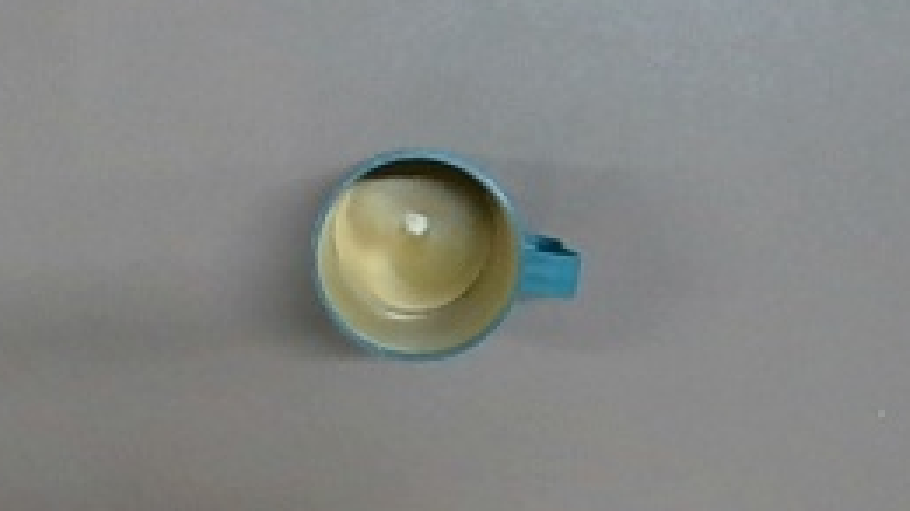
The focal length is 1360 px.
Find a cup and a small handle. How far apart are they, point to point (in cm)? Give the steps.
Cup: at (428, 253), depth ≈ 62.2 cm
Small handle: at (554, 264), depth ≈ 59.8 cm
Difference across the image ≈ 5.5 cm
Depth difference = 62.2 - 59.8 = 2.4 cm
Straight-line distance = √(difference across the image² + depth difference²) = √(5.5² + 2.4²) = 6.0 cm
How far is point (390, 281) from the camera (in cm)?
62.6
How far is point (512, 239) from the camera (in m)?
0.582
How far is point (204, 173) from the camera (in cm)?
62.0
